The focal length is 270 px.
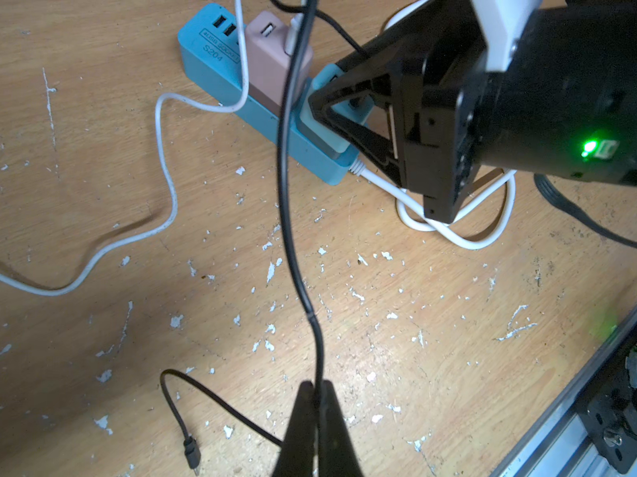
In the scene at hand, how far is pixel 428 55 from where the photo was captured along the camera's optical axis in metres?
0.099

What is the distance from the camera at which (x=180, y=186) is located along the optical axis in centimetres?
20.1

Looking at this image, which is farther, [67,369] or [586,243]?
[586,243]

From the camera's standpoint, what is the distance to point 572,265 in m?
0.312

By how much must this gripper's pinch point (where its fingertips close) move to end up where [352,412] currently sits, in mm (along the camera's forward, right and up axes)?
(112, 28, -74)

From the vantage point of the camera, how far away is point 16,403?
0.150m

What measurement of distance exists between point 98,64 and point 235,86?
4.28 inches

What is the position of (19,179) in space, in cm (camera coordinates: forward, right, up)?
(17.1, -19.8, 3.6)

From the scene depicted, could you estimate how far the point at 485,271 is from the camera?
0.272m

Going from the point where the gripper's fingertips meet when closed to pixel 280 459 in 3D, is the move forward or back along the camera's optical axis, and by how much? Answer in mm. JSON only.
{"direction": "back", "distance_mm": 30}

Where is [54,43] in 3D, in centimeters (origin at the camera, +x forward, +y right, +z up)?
(19.4, -19.6, 13.6)

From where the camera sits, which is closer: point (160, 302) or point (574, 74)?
point (574, 74)

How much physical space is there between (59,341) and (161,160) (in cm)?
12.9

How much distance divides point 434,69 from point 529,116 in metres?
0.037

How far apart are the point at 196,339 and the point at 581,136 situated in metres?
0.219

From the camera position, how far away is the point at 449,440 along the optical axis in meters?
0.227

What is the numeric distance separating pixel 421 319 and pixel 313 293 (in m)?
0.102

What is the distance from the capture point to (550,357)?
0.277 meters

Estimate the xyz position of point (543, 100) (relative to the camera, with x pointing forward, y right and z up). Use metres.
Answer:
(0.096, 0.078, 0.045)

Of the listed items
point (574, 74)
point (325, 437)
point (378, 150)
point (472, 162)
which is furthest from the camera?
point (378, 150)

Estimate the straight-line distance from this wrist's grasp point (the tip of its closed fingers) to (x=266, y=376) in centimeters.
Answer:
11.3

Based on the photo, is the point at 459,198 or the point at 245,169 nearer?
the point at 459,198

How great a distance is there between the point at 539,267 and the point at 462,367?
0.470 ft

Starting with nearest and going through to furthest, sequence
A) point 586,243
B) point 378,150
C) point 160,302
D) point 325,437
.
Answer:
point 325,437
point 378,150
point 160,302
point 586,243

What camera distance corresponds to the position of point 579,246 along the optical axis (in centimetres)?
32.3

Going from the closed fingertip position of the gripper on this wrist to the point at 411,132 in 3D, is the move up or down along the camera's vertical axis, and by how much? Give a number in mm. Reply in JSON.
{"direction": "up", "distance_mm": 92}

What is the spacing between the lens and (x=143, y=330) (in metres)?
0.176
